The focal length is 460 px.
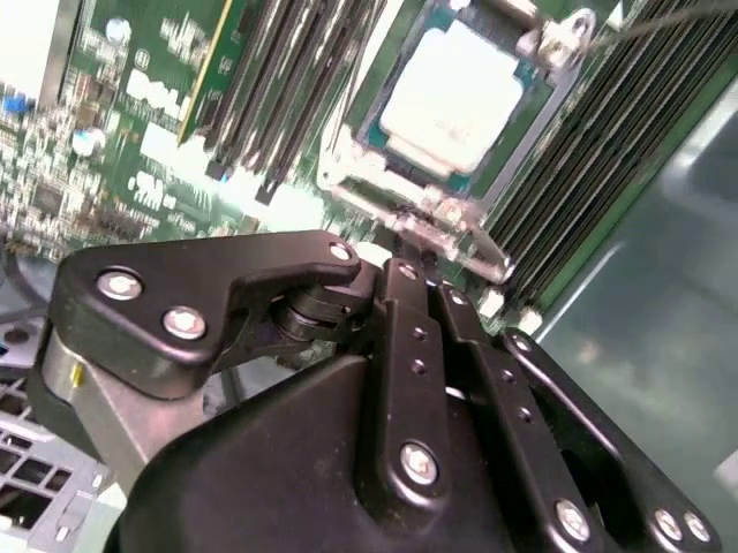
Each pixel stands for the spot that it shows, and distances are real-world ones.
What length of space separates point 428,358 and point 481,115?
0.387 ft

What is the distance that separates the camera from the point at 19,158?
0.617 feet

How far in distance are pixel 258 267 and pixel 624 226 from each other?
0.550 feet

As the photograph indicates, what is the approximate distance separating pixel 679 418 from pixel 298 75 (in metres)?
0.171

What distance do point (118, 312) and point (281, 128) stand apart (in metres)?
0.130

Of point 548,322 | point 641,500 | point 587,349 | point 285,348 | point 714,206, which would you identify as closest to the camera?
point 641,500

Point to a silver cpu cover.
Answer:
[452, 98]

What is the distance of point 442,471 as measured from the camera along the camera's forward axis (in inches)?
2.49

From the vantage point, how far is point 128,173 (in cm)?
19.1

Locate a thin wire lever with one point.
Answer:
(652, 22)

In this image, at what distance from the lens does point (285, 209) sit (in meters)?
0.196

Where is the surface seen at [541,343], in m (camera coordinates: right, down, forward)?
(0.081, 0.032, 0.212)

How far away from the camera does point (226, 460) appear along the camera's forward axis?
2.27 inches

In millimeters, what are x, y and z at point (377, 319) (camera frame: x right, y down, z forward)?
(2, 10, 101)

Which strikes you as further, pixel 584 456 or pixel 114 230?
pixel 114 230

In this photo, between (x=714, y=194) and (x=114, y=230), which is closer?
(x=714, y=194)

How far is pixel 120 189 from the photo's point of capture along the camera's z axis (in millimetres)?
193

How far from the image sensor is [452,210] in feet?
0.627

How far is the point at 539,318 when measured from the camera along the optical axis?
0.200 meters
